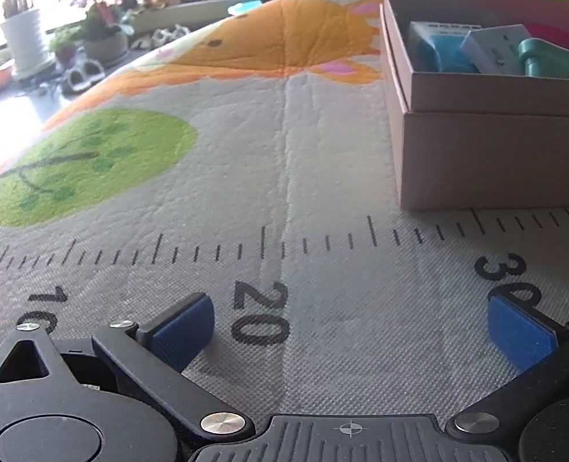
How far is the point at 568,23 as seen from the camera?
10.26 inches

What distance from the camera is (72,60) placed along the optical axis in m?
2.013

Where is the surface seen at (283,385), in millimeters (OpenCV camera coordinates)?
(-1, 52, 139)

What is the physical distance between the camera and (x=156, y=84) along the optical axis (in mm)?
340

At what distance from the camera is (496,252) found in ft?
0.549

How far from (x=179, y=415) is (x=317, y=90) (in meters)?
0.272

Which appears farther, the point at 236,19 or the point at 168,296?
the point at 236,19

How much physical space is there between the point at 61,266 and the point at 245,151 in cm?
12.3

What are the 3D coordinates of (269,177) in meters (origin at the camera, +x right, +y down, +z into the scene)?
(-0.008, -0.028, 0.228)

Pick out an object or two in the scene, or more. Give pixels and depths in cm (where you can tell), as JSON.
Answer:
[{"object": "white-and-blue carton", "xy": [496, 46]}, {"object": "play mat", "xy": [290, 171], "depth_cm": 23.0}]

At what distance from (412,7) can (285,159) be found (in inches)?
6.30

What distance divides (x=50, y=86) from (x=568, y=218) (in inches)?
95.45

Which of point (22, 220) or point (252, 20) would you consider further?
point (252, 20)

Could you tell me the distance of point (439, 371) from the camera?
13.3cm

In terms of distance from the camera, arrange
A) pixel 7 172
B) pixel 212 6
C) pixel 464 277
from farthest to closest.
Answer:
pixel 212 6
pixel 7 172
pixel 464 277

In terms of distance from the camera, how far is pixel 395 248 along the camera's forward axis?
0.584ft

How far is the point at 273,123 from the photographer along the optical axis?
0.272 meters

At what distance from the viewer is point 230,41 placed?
1.242 ft
